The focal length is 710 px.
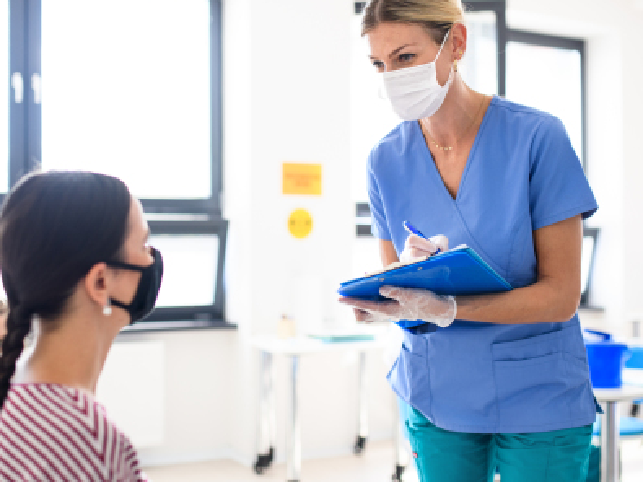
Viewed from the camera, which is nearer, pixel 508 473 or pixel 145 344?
pixel 508 473

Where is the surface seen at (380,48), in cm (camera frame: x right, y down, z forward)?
(12, -39, 146)

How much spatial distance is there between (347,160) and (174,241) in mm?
1143

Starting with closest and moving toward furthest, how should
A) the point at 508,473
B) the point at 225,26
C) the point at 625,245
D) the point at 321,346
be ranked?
1. the point at 508,473
2. the point at 321,346
3. the point at 225,26
4. the point at 625,245

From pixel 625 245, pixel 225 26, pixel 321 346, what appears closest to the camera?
pixel 321 346

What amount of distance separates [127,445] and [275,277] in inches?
124

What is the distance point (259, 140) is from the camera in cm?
402

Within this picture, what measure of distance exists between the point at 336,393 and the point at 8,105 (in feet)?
8.09

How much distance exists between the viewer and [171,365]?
13.2 ft

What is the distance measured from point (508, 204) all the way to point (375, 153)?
35 cm

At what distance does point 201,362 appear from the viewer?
413 centimetres

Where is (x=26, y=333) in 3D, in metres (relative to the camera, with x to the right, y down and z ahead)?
(-0.43, 0.13, 1.01)

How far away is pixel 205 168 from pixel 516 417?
3.27 metres

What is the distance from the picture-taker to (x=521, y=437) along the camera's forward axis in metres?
1.32

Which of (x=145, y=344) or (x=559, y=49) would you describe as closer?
(x=145, y=344)

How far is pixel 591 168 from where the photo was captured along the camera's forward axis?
556 centimetres

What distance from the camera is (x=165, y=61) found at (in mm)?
4174

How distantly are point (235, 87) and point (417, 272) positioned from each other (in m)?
3.14

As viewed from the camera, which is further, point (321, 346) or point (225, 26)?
point (225, 26)

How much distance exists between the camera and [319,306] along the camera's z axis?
3989 mm

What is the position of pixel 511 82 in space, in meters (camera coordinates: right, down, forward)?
(1.40, -1.17, 5.30)

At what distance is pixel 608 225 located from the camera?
5425mm

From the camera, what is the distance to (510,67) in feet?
17.3
